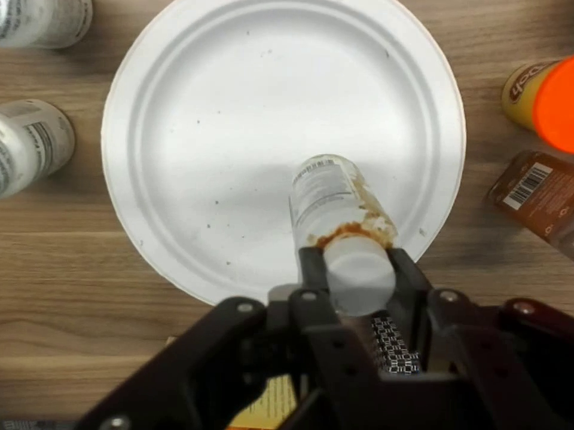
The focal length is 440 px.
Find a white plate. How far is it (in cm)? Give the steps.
Position in the image: (260, 113)
Edge pixels: (101, 152), (465, 152)
Size in pixels = 465 - 101 = 364 px
Real size ≈ 21.6 cm
Distance from the camera = focal length · real size / size in pixels = 440 · 21.6 / 364 = 26.1 cm
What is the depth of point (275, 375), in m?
0.123
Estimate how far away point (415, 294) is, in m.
0.136
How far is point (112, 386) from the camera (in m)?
0.354
